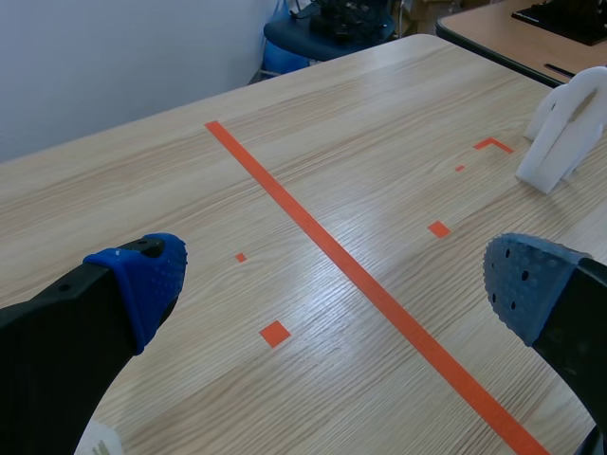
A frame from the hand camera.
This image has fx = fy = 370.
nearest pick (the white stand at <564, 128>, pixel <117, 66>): white stand at <564, 128>
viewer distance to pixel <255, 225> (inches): 16.1
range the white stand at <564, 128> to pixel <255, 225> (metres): 0.373
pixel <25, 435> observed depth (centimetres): 6.6
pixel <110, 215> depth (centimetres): 40.9
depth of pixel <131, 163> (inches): 18.4
